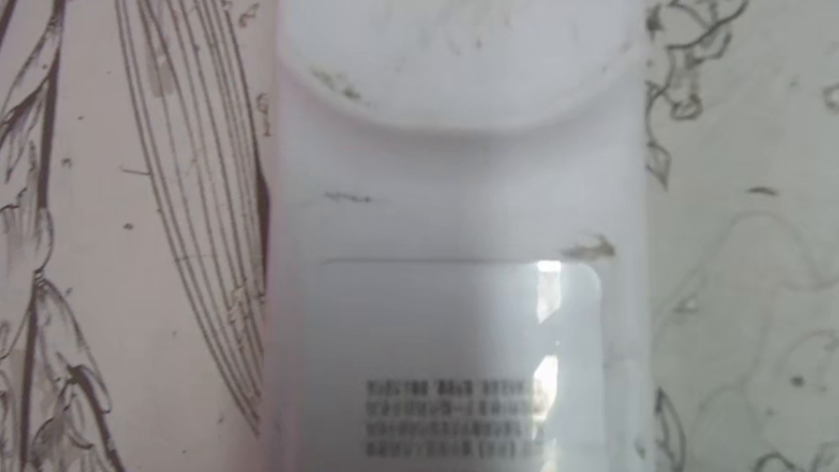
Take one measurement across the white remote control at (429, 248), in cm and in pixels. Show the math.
Real span ≈ 5.3 cm
Edge pixels: (269, 248), (645, 248)
Apparent span = 645 - 269 = 376 px
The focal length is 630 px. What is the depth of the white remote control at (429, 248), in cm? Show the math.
Distance = focal length · real span / apparent span = 630 · 5.3 / 376 = 8.9 cm
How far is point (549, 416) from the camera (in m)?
0.084
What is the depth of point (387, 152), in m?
0.089
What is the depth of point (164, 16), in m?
0.159
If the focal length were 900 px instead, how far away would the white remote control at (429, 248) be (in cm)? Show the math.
Distance = focal length · real span / apparent span = 900 · 5.3 / 376 = 12.7 cm
